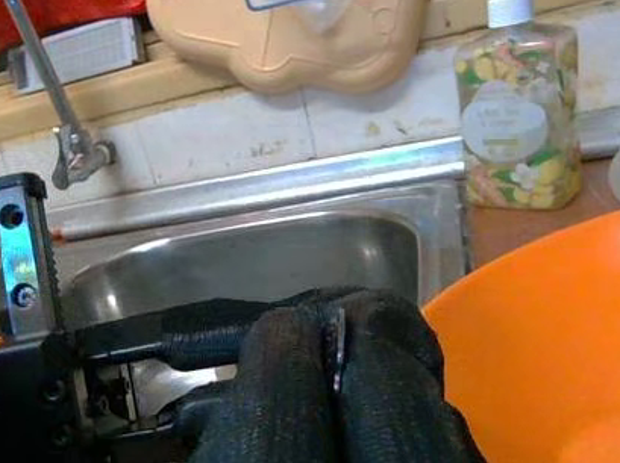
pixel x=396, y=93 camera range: 0.571 m.
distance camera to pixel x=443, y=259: 0.403 m.
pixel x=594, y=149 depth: 0.501 m.
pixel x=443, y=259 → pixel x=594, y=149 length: 0.189 m.
